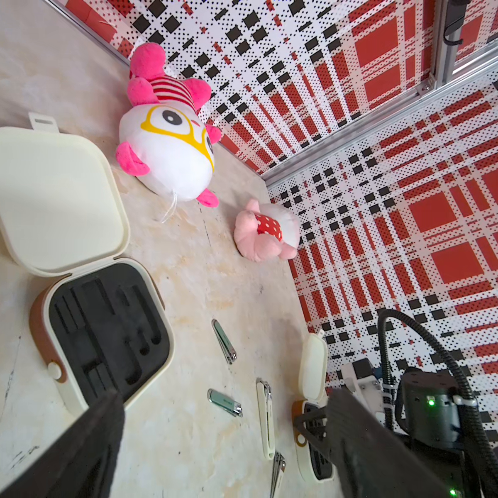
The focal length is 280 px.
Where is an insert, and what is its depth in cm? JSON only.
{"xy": [109, 328], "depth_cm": 22.9}
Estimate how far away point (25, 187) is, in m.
0.201
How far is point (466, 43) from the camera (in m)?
0.556
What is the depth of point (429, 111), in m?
0.648
